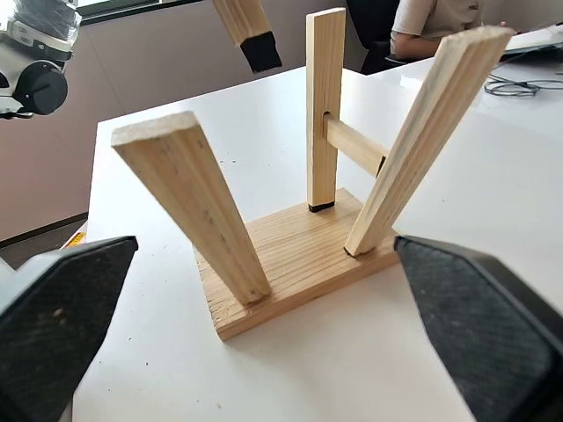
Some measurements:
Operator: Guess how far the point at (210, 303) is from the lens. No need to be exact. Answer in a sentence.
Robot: Along the camera's viewing axis, the point at (210, 303) is 28 cm out.
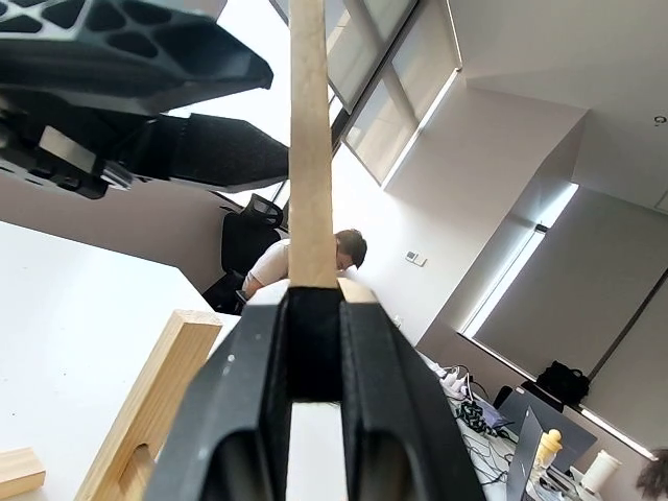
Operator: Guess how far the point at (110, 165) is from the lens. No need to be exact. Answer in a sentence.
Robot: Along the camera's viewing axis, the point at (110, 165) is 12 cm out.
